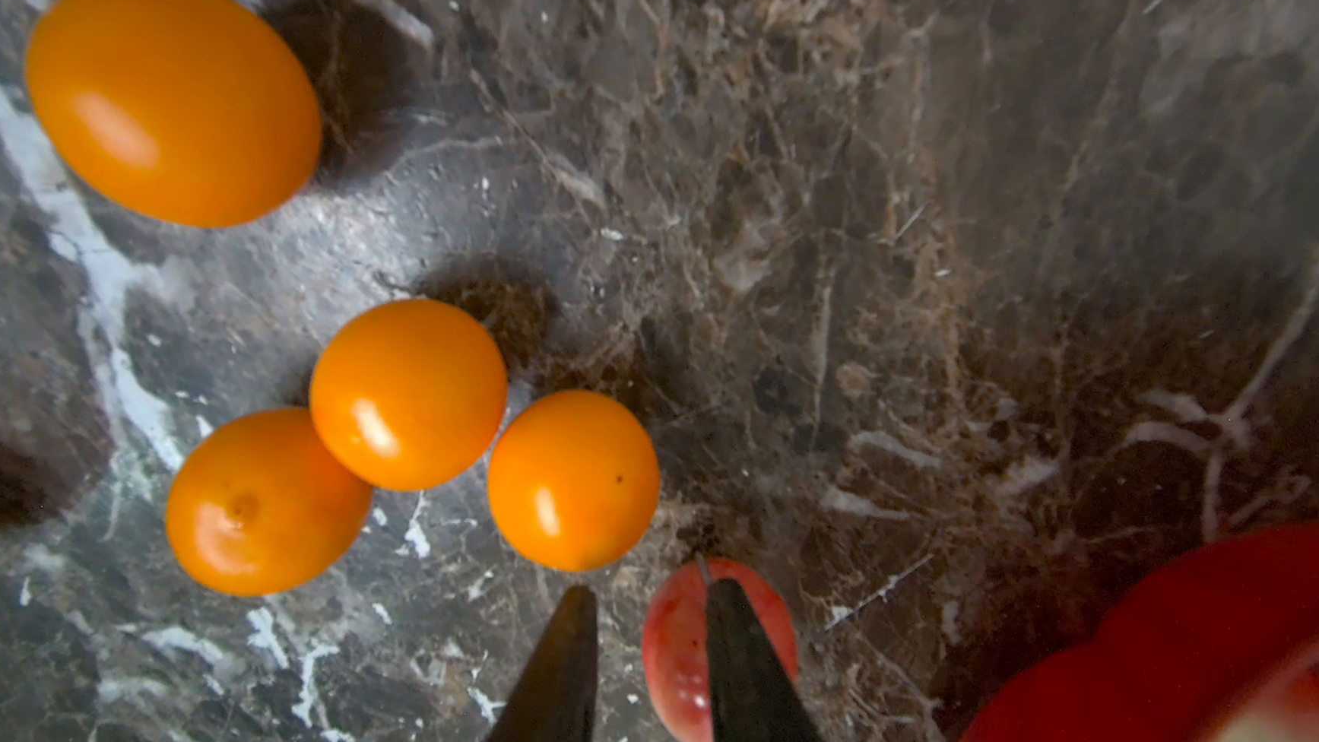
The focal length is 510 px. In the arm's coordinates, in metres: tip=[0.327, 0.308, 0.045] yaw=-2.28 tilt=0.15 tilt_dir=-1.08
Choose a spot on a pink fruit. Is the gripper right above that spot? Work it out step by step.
Pink fruit: at (670, 648)
Spot straight below the gripper: (646, 498)
Gap right in the picture ≈ 0.004 m
Gap up in the picture ≈ -0.017 m
Picture right, in the arm's axes = (cos(yaw), sin(yaw)) = (cos(-2.28), sin(-2.28)) = (-0.651, -0.759)
Picture up, in the arm's axes = (-sin(yaw), cos(yaw)) = (0.759, -0.651)
Move = gap right × picture right + gap up × picture up = 0.004 × (-0.651, -0.759) + (-0.017) × (0.759, -0.651) = (-0.016, 0.008) m
New position = tip + move = (0.327, 0.308) + (-0.016, 0.008) = (0.311, 0.316) m
Distance to move = √((-0.016)² + 0.008²) = 0.018 m
Lined up (within 0.02 m)? 0.018 < 0.02, so yes
